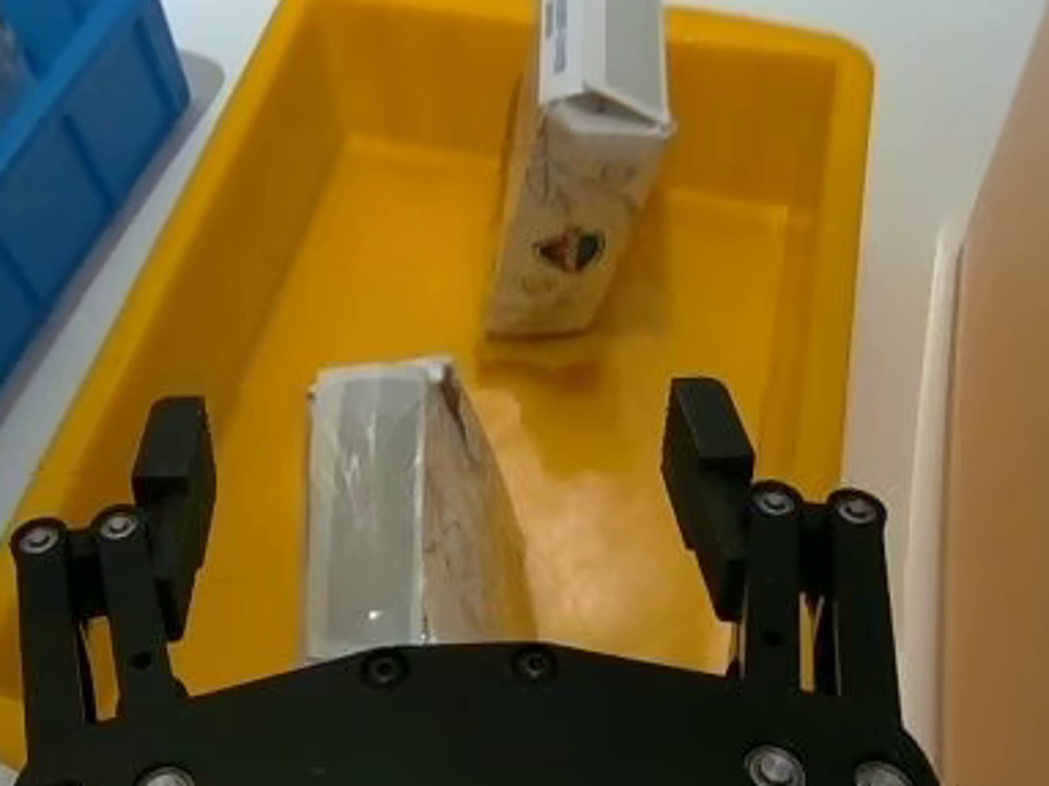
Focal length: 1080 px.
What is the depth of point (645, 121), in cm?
25.7
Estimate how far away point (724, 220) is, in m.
0.358
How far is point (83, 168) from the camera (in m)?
0.365
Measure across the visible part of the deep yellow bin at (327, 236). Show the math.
Physical span ≈ 17.7 cm
Edge pixels: (119, 318), (845, 381)
Span in the image = √((845 − 119)² + (381 − 318)²) = 729 px
